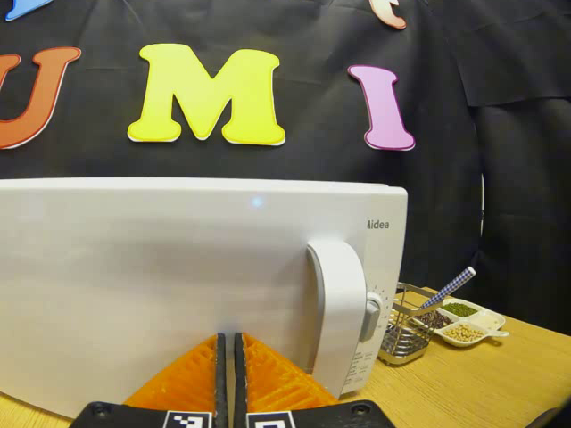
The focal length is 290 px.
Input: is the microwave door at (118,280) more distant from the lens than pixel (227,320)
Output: No
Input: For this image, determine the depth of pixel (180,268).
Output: About 13.7 centimeters
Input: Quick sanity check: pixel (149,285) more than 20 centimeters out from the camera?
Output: No
